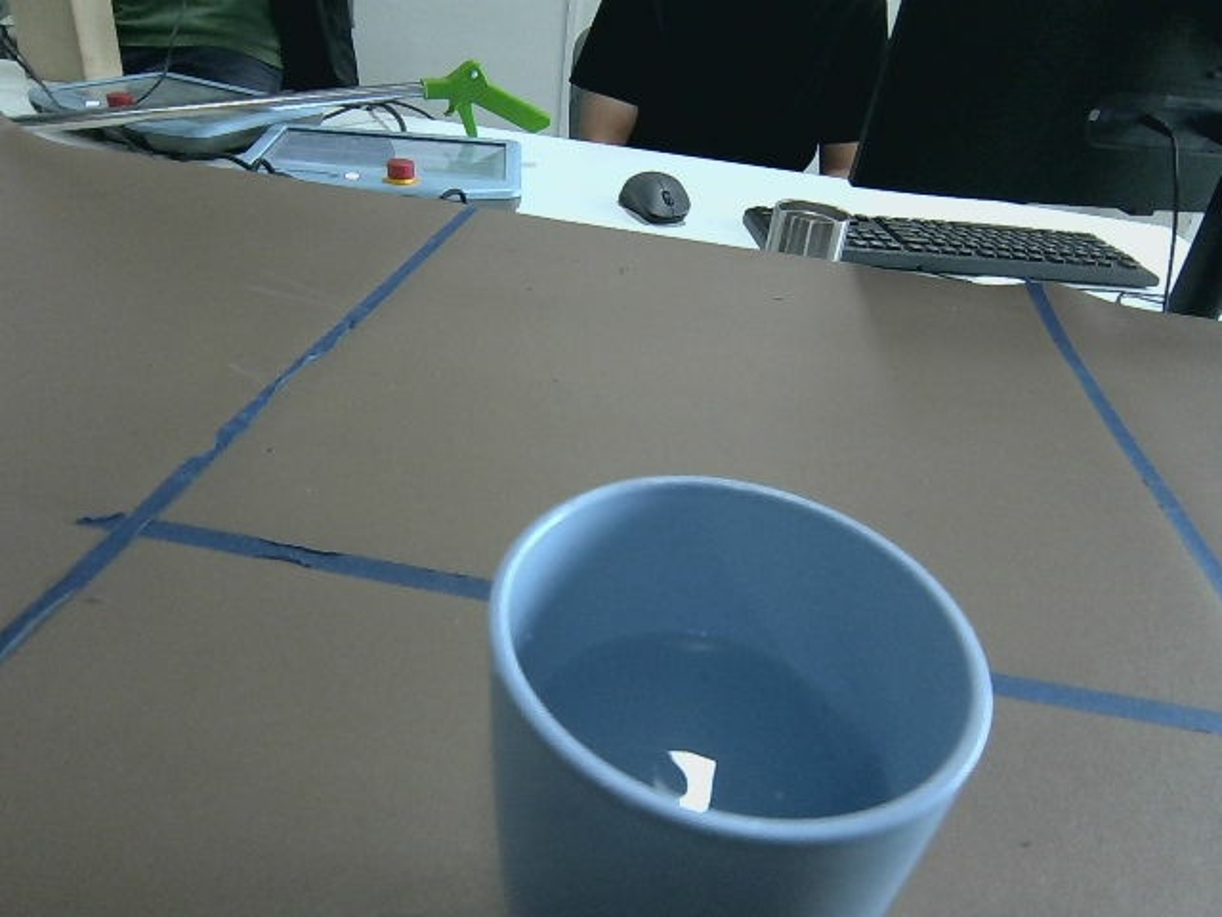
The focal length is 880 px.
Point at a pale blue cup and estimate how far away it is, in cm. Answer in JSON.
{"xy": [745, 698], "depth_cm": 19.1}
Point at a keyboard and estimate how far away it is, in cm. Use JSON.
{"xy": [936, 247], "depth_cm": 95.3}
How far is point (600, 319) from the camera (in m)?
0.498
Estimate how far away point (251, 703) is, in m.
0.245
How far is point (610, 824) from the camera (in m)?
0.116
